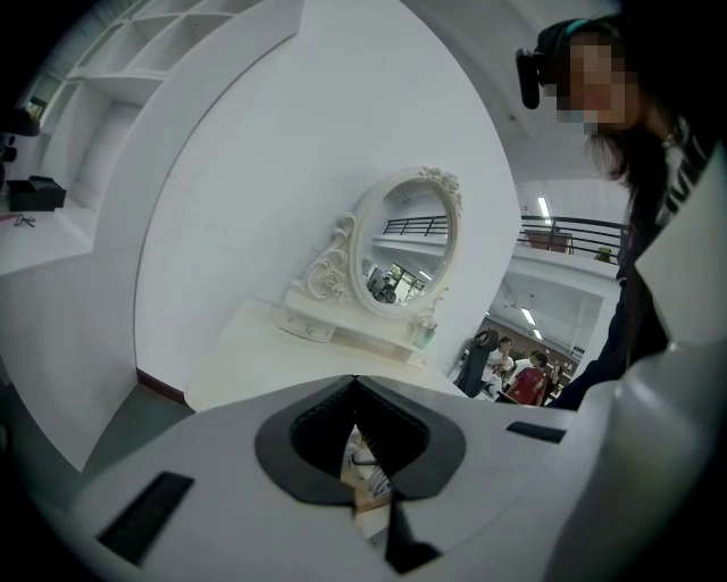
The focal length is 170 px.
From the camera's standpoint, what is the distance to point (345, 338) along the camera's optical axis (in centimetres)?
59.3

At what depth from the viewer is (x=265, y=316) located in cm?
49.4

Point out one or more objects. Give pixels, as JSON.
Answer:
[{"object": "oval mirror", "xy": [403, 244]}]

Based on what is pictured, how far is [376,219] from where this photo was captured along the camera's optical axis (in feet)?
2.04

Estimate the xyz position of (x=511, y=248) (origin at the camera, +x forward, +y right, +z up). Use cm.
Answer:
(102.9, 113.9, 32.0)

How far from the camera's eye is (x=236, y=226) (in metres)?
0.48

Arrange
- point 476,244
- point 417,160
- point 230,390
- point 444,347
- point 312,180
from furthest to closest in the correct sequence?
point 444,347, point 476,244, point 417,160, point 312,180, point 230,390

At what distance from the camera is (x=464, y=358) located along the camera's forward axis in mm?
1127

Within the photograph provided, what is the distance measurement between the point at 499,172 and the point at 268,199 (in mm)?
1313

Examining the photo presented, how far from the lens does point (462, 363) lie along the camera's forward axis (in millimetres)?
1120

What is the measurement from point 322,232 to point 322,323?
310 mm

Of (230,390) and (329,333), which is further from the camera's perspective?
(329,333)

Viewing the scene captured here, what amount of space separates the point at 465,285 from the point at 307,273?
82.9 cm

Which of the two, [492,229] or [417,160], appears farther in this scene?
[492,229]

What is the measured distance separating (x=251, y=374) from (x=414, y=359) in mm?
637

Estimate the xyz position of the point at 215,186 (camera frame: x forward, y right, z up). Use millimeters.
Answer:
(415, -486, 346)

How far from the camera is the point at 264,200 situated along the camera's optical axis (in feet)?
1.59

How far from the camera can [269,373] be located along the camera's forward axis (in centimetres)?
30.3
